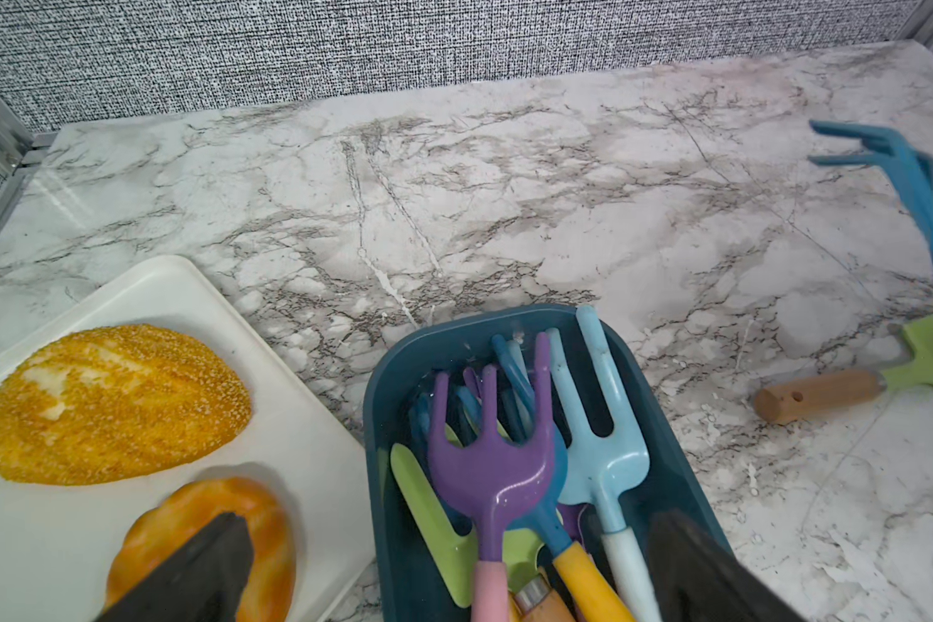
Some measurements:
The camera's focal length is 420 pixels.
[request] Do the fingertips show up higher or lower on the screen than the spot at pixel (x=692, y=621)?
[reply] higher
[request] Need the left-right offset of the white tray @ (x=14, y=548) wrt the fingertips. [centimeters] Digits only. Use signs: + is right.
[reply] -26.0
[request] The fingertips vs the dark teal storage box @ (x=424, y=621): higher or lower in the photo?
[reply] higher
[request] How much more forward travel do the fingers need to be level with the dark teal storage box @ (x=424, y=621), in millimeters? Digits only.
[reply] 65
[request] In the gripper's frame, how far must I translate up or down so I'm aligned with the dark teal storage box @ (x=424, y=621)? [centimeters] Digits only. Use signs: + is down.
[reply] 16.1
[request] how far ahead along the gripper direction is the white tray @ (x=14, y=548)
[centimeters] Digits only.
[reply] 10.1
